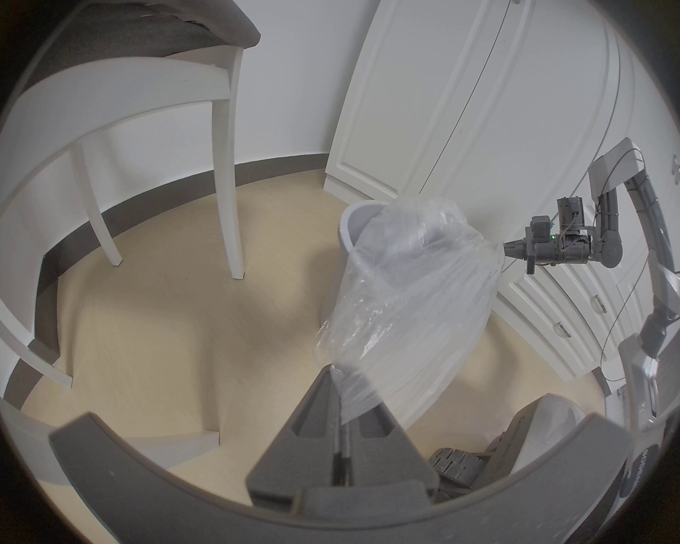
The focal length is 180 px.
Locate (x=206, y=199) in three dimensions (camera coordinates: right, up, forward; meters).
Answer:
(-0.494, 0.276, 0.558)

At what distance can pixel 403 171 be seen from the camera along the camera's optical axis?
1.843ft

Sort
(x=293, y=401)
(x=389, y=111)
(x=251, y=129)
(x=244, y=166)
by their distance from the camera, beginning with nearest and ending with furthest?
(x=293, y=401), (x=389, y=111), (x=251, y=129), (x=244, y=166)

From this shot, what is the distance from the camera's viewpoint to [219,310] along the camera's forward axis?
0.337 m

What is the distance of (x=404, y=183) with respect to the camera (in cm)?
58.3

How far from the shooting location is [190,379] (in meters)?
0.237

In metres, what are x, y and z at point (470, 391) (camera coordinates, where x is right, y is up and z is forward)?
(0.338, -0.304, 0.361)

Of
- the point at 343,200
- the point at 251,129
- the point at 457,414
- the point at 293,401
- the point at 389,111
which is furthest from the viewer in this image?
the point at 343,200

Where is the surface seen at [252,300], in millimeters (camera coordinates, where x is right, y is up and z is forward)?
(-192, -58, 378)

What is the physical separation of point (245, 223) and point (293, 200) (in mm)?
237

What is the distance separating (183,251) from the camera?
395 millimetres

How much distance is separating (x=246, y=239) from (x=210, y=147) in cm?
37.3

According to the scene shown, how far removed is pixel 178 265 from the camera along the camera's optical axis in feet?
1.203

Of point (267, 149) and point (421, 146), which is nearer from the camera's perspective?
point (421, 146)

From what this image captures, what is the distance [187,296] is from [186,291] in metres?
0.015

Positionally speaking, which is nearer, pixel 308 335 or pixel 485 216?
pixel 308 335

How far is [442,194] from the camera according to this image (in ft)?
1.720

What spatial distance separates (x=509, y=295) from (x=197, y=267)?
1005mm

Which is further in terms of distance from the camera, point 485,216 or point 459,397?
point 485,216

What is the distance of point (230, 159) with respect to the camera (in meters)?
0.215

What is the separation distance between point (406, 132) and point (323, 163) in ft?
2.047

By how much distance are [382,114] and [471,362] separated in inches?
32.46

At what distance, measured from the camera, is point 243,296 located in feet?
1.232
